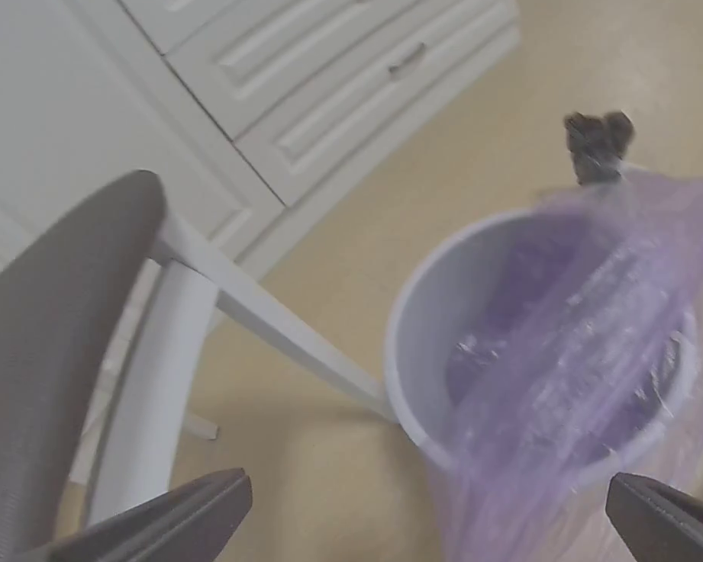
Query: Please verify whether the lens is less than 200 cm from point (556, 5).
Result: Yes.
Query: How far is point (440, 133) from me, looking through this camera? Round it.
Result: 84 cm.
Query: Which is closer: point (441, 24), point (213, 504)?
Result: Point (213, 504).
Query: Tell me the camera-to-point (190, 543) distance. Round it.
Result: 7 cm.
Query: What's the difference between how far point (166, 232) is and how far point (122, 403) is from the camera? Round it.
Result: 5 cm.
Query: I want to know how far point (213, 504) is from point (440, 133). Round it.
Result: 88 cm.
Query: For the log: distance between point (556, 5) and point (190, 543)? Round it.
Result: 147 cm.
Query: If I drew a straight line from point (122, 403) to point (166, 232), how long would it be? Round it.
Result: 11 cm.
